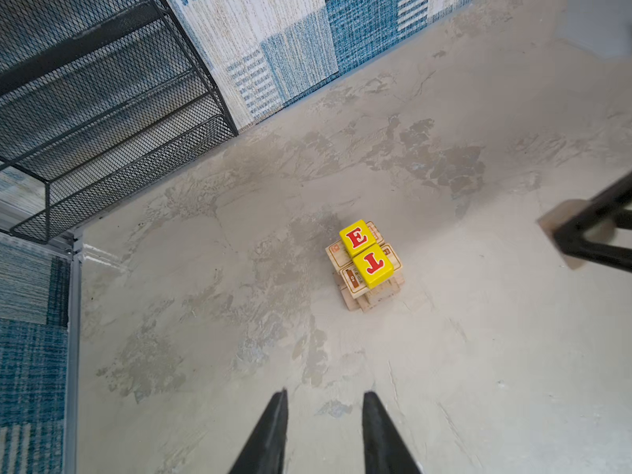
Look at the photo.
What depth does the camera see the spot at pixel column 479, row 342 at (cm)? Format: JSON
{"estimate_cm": 28.5}
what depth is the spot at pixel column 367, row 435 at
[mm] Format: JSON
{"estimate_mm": 80}
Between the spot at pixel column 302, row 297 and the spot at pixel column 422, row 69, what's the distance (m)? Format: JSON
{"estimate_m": 0.428}
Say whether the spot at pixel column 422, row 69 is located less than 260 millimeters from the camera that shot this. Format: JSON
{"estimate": false}
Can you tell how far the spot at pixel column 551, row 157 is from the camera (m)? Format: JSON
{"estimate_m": 0.342}
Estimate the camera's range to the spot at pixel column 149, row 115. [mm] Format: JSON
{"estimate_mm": 448}
